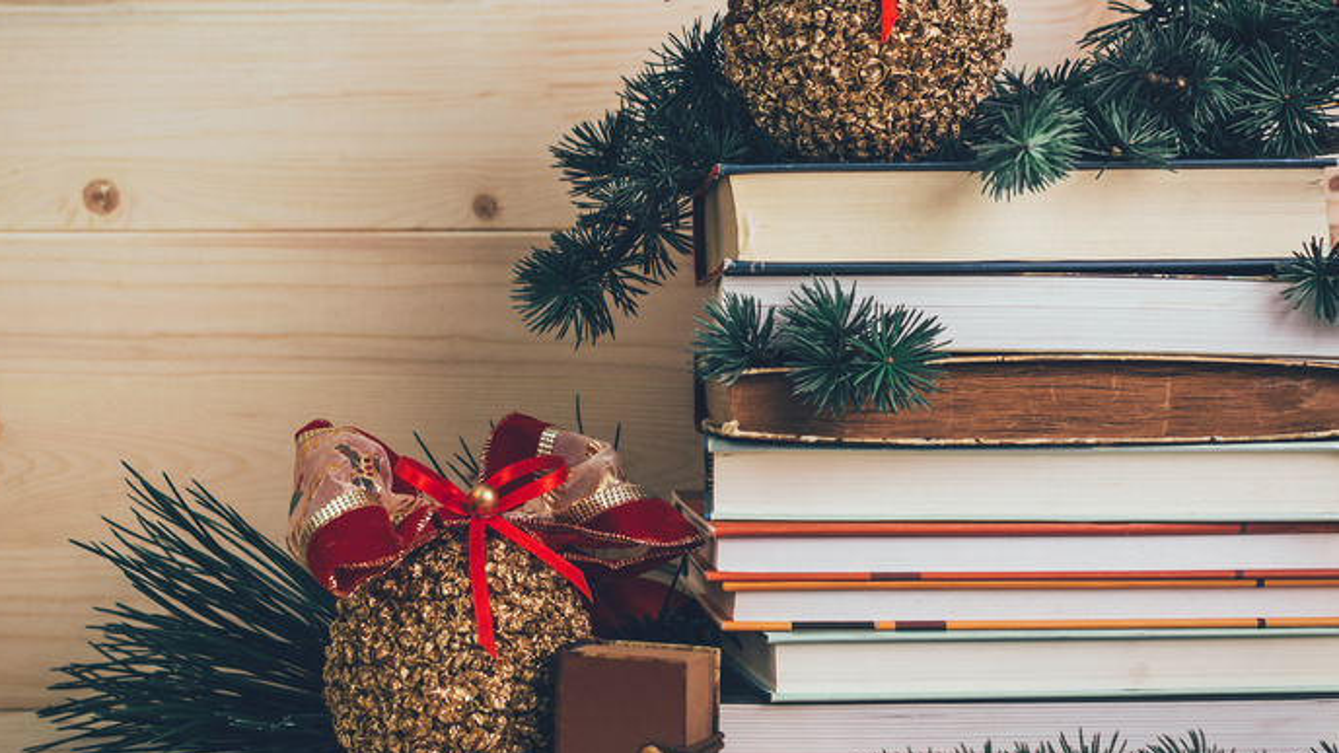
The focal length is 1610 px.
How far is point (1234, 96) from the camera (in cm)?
49.8
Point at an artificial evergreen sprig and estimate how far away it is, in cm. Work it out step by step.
Pixel: (637, 189)
Opposite edges: (543, 333), (719, 18)
Apparent size = sqrt((719 - 543)^2 + (333 - 18)^2) = 361 px
True size: about 12.7 cm
Distance from the camera = focal length * true size / apparent size = 1610 * 12.7 / 361 = 56.6 cm
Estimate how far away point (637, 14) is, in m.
0.640
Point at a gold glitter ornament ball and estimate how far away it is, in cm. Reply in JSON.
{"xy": [450, 676], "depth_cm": 48.4}
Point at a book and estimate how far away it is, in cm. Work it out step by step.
Pixel: (1014, 224)
Opposite edges: (693, 218), (1324, 213)
Apparent size = sqrt((1324 - 693)^2 + (218 - 213)^2) = 631 px
True size: about 19.4 cm
Distance from the camera = focal length * true size / apparent size = 1610 * 19.4 / 631 = 49.5 cm
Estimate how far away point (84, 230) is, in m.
0.646
